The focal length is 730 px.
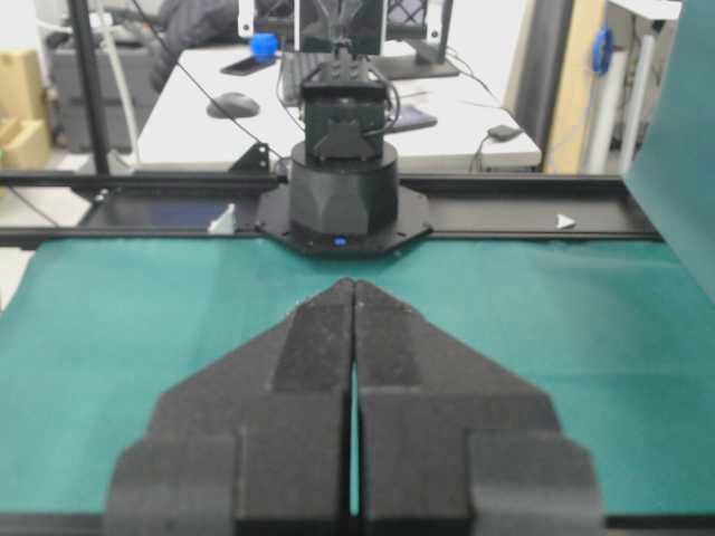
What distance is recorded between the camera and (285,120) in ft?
4.018

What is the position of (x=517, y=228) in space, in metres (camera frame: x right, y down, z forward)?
(0.191, -0.058, 0.843)

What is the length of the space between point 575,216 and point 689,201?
171 mm

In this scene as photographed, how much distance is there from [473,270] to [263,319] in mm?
230

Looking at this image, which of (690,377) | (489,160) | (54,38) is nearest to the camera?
(690,377)

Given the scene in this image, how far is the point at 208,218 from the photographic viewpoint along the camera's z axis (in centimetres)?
84.9

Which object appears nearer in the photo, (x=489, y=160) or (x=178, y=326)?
(x=178, y=326)

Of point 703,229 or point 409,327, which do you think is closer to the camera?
point 409,327

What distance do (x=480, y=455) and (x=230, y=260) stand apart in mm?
699

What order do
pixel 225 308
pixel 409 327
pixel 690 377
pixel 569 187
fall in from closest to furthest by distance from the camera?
1. pixel 409 327
2. pixel 690 377
3. pixel 225 308
4. pixel 569 187

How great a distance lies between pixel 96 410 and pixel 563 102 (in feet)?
6.022

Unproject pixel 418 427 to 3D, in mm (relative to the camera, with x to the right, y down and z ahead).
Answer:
(8, 18, 88)

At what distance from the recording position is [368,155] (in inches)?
30.33

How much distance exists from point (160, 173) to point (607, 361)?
590 millimetres

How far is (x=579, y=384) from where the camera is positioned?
602mm

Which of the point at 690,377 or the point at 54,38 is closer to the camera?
the point at 690,377

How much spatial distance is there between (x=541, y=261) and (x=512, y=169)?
456 mm

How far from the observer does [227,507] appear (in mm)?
79

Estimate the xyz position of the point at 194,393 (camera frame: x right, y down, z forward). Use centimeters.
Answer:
(-2.0, 1.5, 9.3)

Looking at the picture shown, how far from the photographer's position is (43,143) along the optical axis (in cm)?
329.9

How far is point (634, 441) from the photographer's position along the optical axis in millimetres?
546

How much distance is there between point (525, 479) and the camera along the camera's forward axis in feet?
0.261

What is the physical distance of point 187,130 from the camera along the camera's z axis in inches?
47.33
